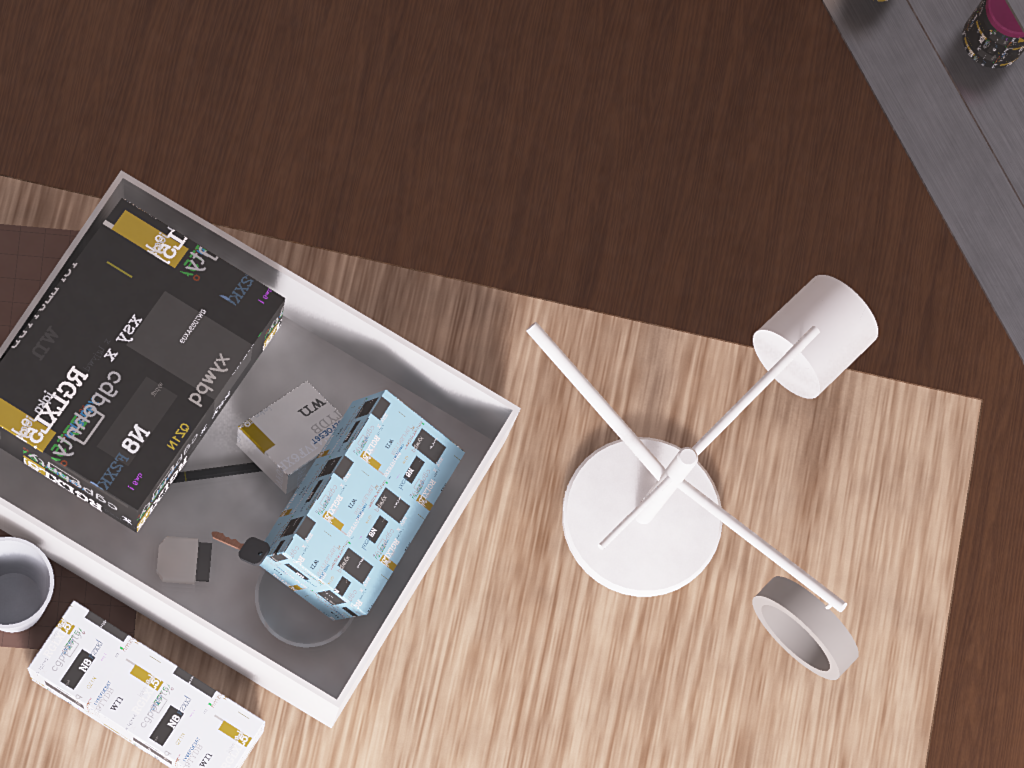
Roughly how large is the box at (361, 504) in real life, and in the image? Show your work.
Physical span ≈ 18.4 cm
Endpoints: (303, 597), (418, 415)
Apparent span = √((418 − 303)² + (597 − 415)²) = 215 px
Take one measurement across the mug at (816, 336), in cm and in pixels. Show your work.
Physical span ≈ 7.5 cm
Endpoints: (785, 304), (845, 367)
Apparent span = √((845 − 785)² + (367 − 304)²) = 87 px
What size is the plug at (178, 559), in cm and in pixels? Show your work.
Physical span ≈ 4.5 cm
Endpoints: (158, 558), (210, 562)
Apparent span = √((210 − 158)² + (562 − 558)²) = 52 px
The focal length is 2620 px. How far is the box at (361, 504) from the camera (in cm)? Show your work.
Distance = focal length × physical span / apparent span = 2620 × 18.4 / 215 = 224.2 cm
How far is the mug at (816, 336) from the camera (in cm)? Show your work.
Distance = focal length × physical span / apparent span = 2620 × 7.5 / 87 = 225.9 cm
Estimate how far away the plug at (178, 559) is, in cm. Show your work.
Distance = focal length × physical span / apparent span = 2620 × 4.5 / 52 = 226.7 cm
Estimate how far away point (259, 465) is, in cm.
228.5
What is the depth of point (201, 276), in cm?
220.9
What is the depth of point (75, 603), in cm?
220.2
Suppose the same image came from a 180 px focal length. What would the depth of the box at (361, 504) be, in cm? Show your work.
Distance = focal length × physical span / apparent span = 180 × 18.4 / 215 = 15.4 cm
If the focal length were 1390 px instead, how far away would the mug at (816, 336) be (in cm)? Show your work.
Distance = focal length × physical span / apparent span = 1390 × 7.5 / 87 = 119.8 cm
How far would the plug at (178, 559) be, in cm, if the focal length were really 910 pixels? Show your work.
Distance = focal length × physical span / apparent span = 910 × 4.5 / 52 = 78.8 cm
